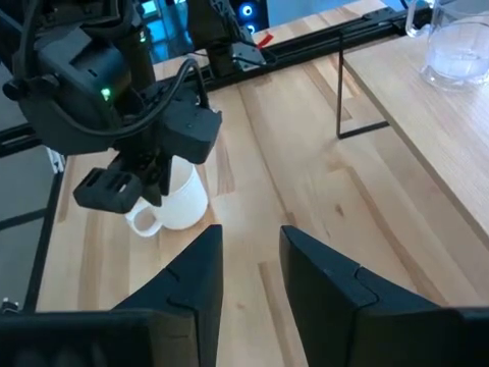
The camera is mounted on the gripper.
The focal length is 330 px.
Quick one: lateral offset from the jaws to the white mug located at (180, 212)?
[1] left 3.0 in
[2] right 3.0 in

[1]

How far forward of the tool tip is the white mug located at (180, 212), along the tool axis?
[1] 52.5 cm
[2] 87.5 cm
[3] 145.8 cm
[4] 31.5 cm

[4]

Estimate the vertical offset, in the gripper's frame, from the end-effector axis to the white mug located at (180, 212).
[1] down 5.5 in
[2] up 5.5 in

[1]

